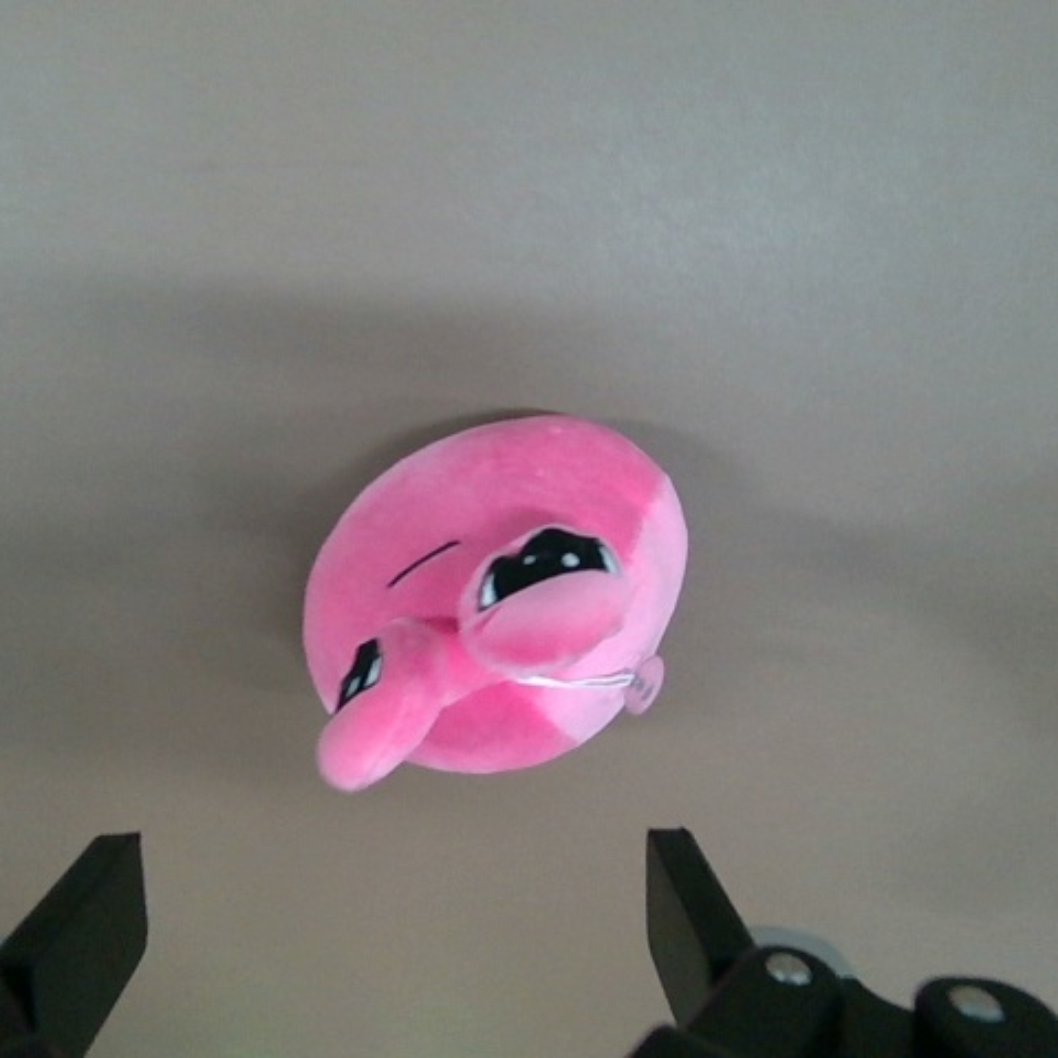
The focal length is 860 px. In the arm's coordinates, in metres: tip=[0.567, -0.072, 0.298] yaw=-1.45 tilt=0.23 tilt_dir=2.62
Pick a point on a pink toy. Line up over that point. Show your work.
Pink toy: pixel (494, 589)
Where the gripper would land: (470, 588)
Gap right in the picture ≈ 0.009 m
Gap up in the picture ≈ 0.001 m
Picture right, in the arm's axes = (cos(yaw), sin(yaw)) = (cos(-1.45), sin(-1.45)) = (0.121, -0.993)
Picture up, in the arm's axes = (-sin(yaw), cos(yaw)) = (0.993, 0.121)
Move = gap right · picture right + gap up · picture up = 0.009 · (0.121, -0.993) + 0.001 · (0.993, 0.121) = (0.002, -0.009) m
New position = tip + move = (0.567, -0.072) + (0.002, -0.009) = (0.569, -0.081) m
Length of the move = √(0.002² + (-0.009)²) = 0.009 m
Lined up before moving (within 0.02 m)? 0.009 < 0.02, so yes
